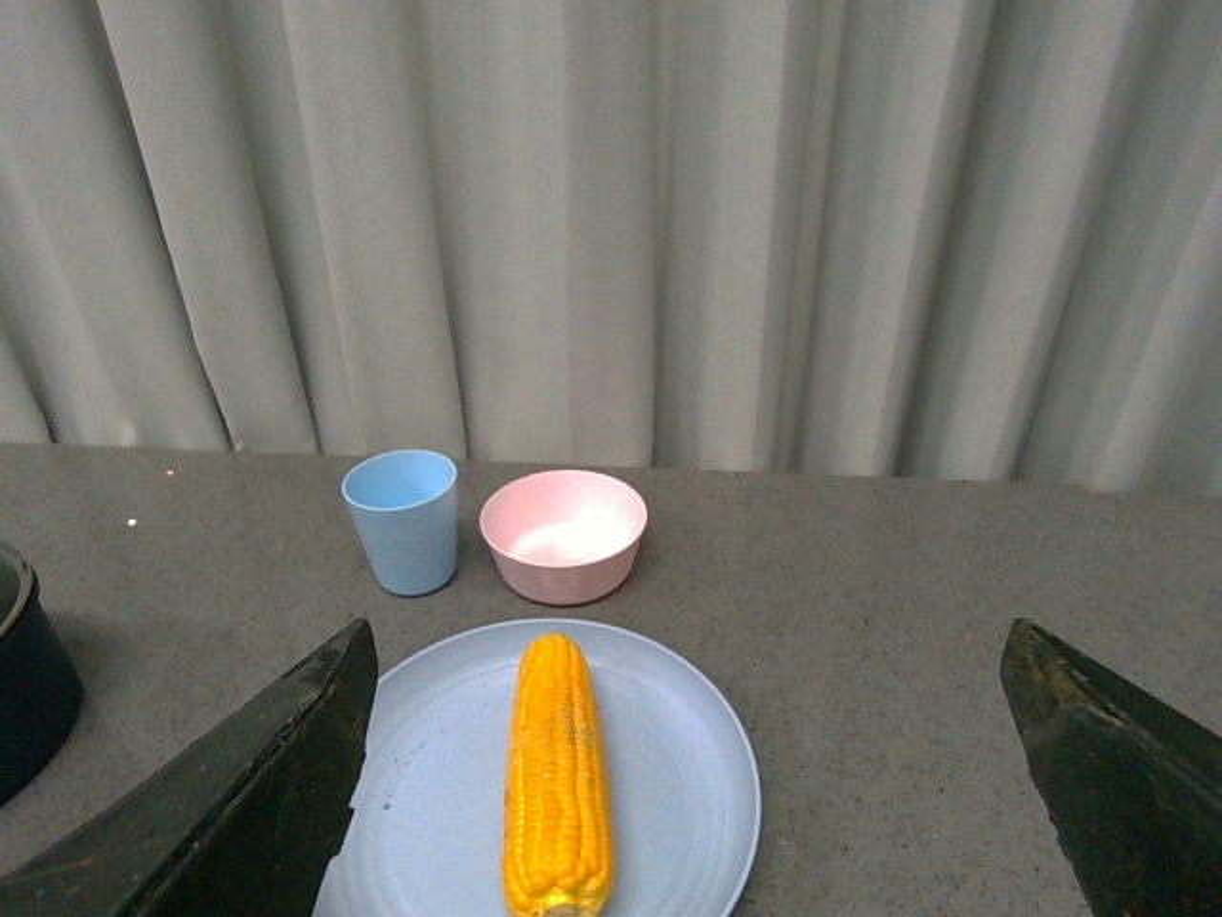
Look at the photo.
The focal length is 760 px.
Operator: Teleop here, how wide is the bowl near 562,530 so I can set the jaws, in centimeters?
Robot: 11.4 centimeters
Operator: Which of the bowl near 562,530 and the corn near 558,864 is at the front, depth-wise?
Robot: the corn
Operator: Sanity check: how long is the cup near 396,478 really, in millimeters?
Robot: 105 millimeters
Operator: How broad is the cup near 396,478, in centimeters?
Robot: 6.7 centimeters
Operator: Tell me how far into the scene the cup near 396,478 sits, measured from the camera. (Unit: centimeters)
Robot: 56.2 centimeters
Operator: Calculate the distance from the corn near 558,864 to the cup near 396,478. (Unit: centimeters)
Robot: 32.3 centimeters
